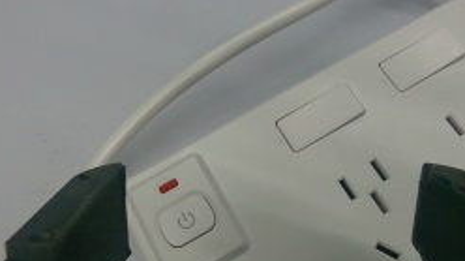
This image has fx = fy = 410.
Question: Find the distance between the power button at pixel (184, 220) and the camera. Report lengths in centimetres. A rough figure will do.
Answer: 13 centimetres.

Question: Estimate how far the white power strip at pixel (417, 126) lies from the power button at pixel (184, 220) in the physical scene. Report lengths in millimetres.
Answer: 85 millimetres.

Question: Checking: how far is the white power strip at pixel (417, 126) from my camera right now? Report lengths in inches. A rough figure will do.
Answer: 5 inches.

